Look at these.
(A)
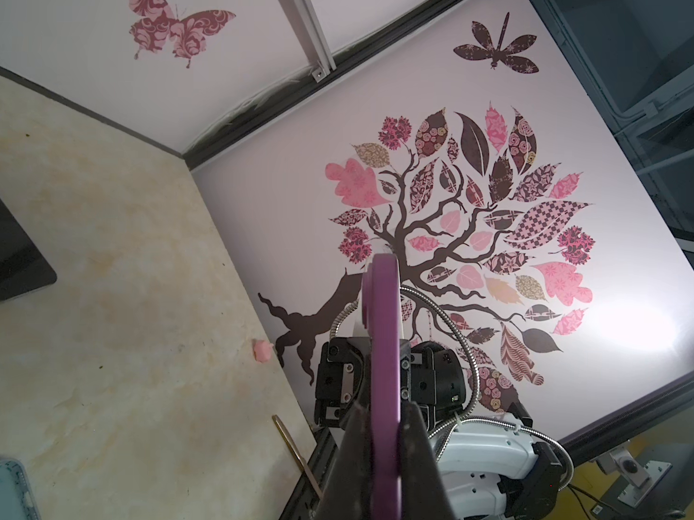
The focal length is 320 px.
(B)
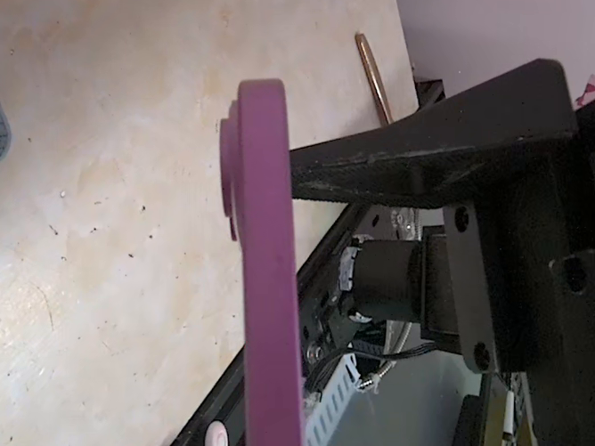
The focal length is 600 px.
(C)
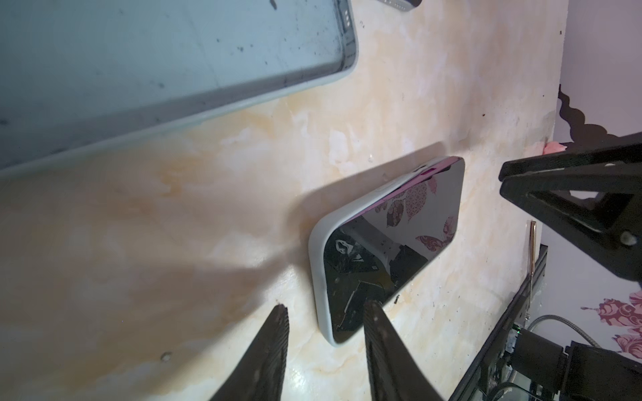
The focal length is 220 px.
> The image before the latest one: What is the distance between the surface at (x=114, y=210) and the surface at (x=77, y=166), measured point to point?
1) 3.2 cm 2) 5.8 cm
1) 3.2 cm
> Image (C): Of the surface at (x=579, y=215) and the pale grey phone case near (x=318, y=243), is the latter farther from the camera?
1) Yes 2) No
2) No
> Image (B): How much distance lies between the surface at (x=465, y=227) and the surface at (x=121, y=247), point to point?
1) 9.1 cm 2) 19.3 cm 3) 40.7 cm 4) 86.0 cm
2) 19.3 cm
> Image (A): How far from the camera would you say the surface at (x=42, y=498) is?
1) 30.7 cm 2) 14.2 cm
1) 30.7 cm
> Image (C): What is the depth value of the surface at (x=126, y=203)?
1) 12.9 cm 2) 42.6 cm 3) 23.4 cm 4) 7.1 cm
4) 7.1 cm
